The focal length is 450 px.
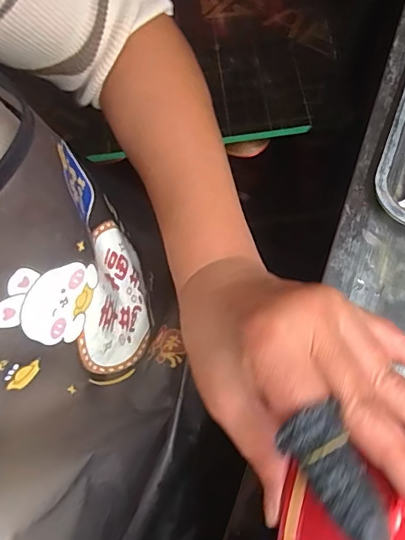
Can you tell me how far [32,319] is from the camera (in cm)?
21.8

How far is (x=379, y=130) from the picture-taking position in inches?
14.44

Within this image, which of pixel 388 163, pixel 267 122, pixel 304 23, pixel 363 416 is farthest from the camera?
pixel 304 23

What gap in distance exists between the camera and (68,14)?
27.5cm

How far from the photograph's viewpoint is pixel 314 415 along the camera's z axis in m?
0.167

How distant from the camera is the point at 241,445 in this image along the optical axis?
0.207m

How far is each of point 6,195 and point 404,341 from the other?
182 millimetres

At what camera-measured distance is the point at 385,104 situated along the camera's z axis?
375 millimetres

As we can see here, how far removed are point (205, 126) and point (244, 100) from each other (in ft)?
1.075

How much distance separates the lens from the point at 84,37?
286mm

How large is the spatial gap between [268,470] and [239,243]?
119mm

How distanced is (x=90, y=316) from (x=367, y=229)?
0.211 meters

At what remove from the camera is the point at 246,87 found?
1.966 ft

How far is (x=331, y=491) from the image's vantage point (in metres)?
0.158

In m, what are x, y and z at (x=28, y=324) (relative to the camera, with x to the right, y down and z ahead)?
(-0.070, 0.022, 0.217)

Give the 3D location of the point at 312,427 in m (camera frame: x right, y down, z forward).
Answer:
(0.043, 0.059, 0.166)

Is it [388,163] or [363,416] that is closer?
[363,416]

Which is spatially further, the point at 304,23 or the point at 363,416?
the point at 304,23

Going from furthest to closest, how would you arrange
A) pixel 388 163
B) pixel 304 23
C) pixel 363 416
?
pixel 304 23 > pixel 388 163 > pixel 363 416

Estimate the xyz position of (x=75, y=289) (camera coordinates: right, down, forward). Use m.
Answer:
(-0.055, 0.008, 0.233)

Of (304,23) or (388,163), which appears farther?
(304,23)

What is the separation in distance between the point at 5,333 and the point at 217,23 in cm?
63.2

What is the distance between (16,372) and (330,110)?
19.29 inches
